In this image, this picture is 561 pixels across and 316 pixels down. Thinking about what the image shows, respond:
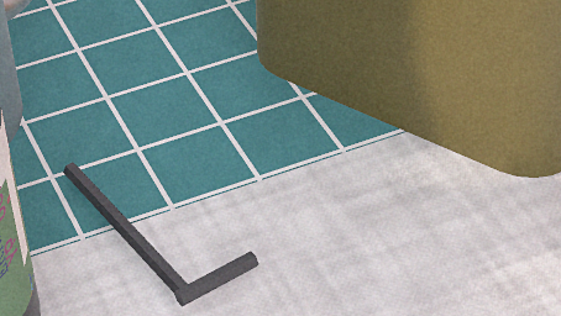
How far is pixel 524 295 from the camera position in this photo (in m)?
0.41

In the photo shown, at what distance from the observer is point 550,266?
416mm

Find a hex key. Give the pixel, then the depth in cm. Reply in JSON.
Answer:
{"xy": [148, 251], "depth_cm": 41.5}

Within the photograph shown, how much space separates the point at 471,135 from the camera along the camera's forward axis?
1.454 feet

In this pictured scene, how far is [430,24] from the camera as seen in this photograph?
426 mm

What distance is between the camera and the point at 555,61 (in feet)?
1.35
